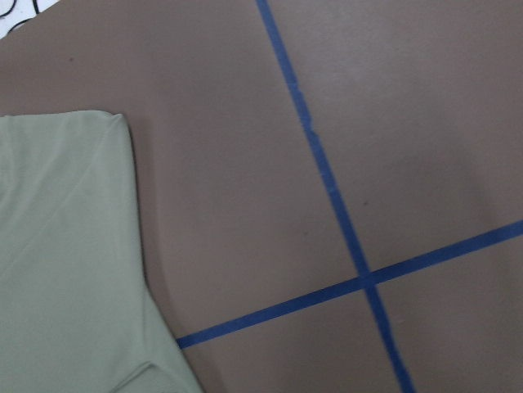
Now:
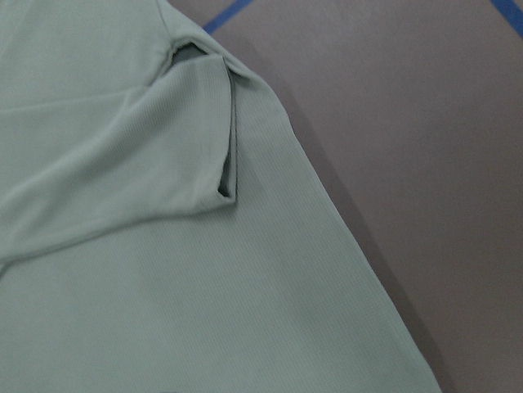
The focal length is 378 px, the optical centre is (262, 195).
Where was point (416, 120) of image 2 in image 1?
out of view
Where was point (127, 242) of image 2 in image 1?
out of view
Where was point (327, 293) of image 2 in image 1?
out of view
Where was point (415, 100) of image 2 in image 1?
out of view
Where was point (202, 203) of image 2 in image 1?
out of view
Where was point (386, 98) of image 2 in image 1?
out of view
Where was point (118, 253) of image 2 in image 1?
out of view
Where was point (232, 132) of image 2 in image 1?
out of view
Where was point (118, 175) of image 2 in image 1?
out of view
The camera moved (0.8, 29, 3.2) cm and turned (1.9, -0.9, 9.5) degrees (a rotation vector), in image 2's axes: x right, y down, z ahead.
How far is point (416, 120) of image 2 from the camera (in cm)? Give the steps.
Match in image 1: out of view, so can't triangulate
Depth ~ 24.8 cm
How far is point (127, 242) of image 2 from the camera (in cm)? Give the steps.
Match in image 1: out of view, so can't triangulate
Depth ~ 30.9 cm
